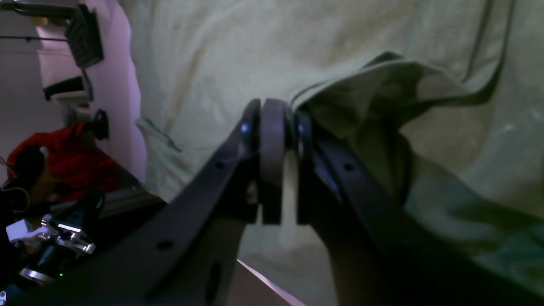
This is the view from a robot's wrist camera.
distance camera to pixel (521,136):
0.106 metres.
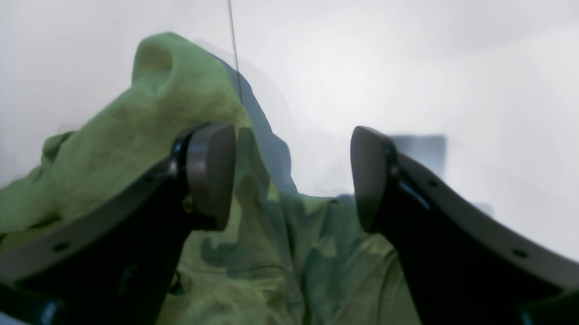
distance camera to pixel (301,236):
0.139 metres.
